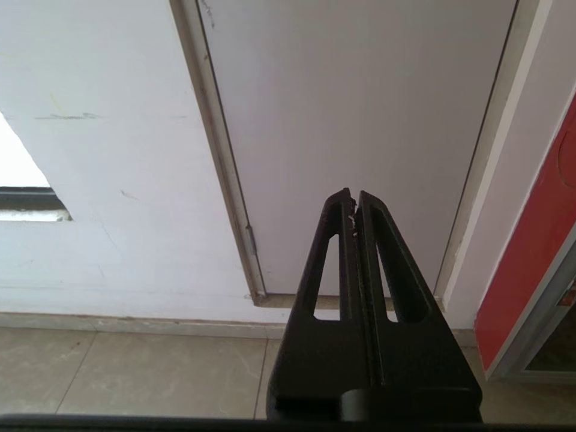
### Find the distance between the floor at [114, 372] and the camera.
A) 68.1cm B) 129.4cm
B

### Estimate the camera's range to the spot at [254, 395].
A) 118.1cm B) 187.3cm C) 74.5cm
A

### Say whether the spot at [102, 365] is located less than 56cm from the camera that shot this.
A) Yes B) No
B

